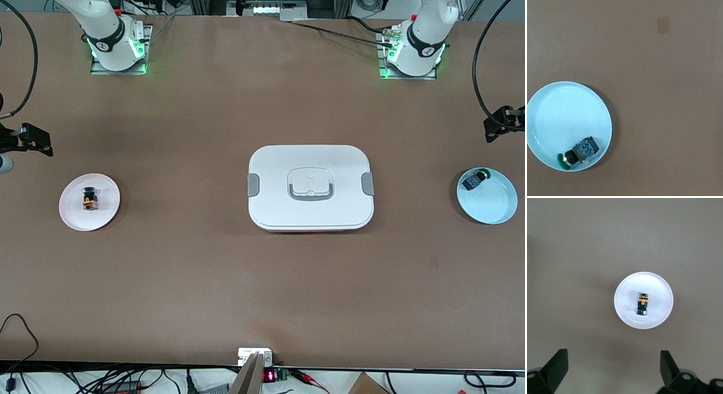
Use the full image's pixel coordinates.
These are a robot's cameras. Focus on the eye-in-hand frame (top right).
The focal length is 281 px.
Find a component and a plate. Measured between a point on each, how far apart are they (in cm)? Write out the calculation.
Component: at (578, 151), depth: about 55.8 cm
Plate: at (558, 121), depth: about 58.6 cm
Difference across the image: about 7.8 cm
Depth difference = 58.6 - 55.8 = 2.8 cm
Straight-line distance = sqrt(difference across the image^2 + depth difference^2) = sqrt(7.8^2 + 2.8^2) = 8.3 cm
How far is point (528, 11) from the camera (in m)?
0.562
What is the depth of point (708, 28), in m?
0.535
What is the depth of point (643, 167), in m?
0.586
